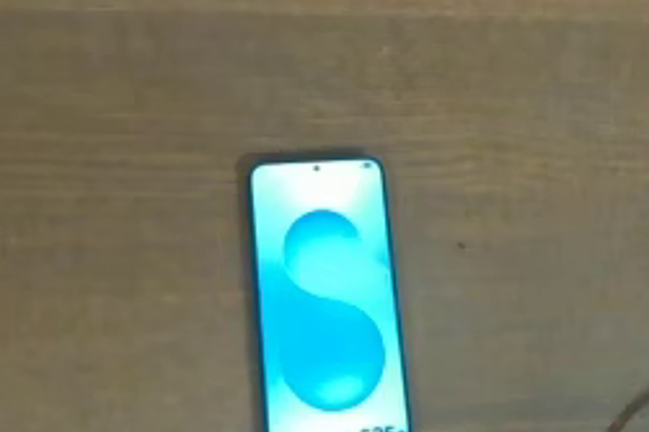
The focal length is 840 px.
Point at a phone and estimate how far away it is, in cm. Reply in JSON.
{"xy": [327, 275], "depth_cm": 44.7}
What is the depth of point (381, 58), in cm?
49.7
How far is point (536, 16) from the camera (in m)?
0.525
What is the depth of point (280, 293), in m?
0.441
